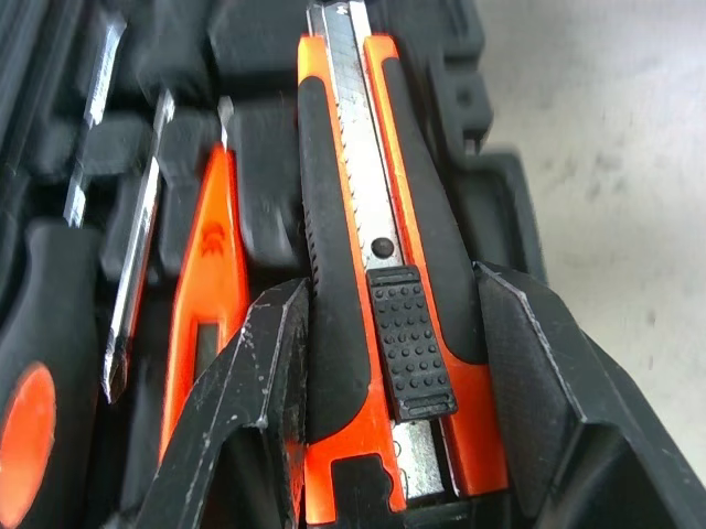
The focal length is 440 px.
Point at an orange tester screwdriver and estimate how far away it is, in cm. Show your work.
Position in the image: (212, 302)
Edges: (180, 277), (248, 292)
Size in pixels = sqrt((248 - 180)^2 + (292 - 277)^2) = 70 px
True size ≈ 1.7 cm
Depth = focal length * true size / size in pixels = 440 * 1.7 / 70 = 10.7 cm
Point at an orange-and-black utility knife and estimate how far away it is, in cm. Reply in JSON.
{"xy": [403, 423], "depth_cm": 8.1}
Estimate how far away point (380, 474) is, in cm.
7.3
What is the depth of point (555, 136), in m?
0.144
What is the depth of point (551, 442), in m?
0.060
